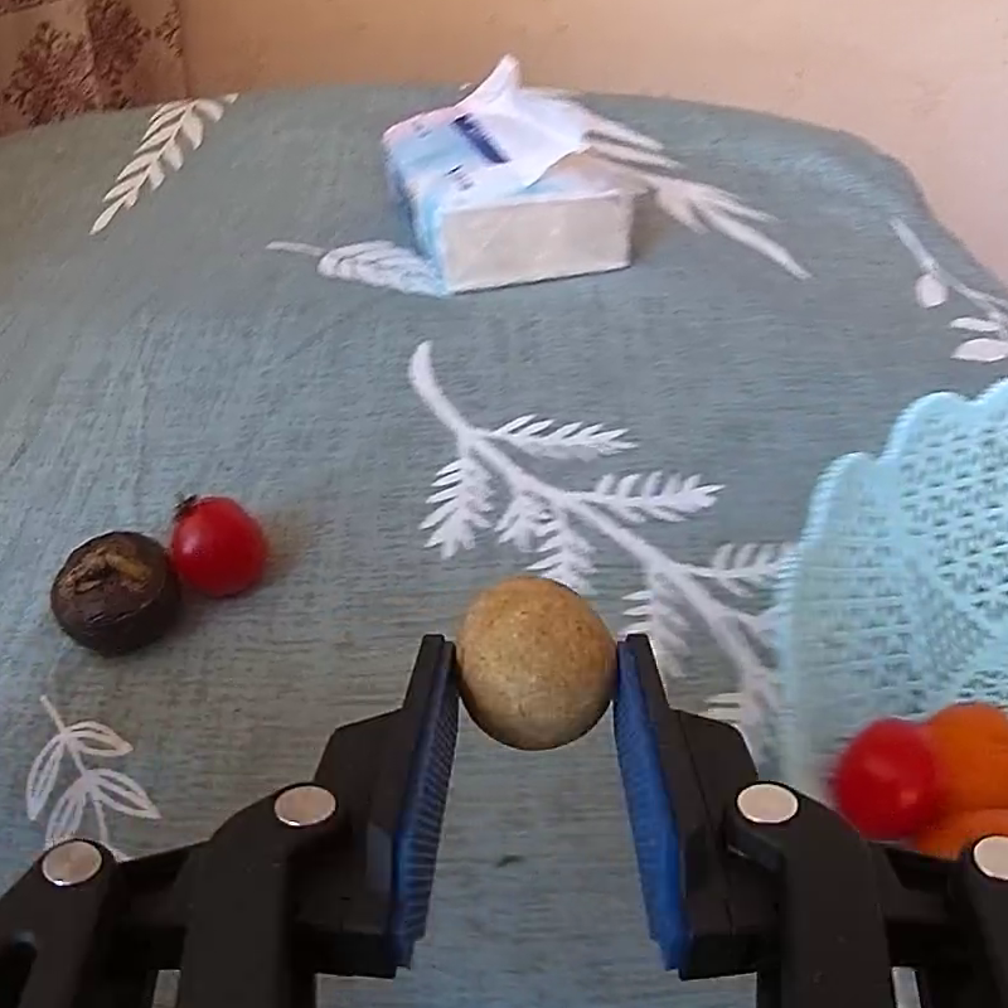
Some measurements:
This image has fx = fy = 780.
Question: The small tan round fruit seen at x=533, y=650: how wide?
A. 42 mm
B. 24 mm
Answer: B.

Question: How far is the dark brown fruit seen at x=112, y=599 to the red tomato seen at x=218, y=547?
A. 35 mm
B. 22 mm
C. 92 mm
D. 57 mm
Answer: A.

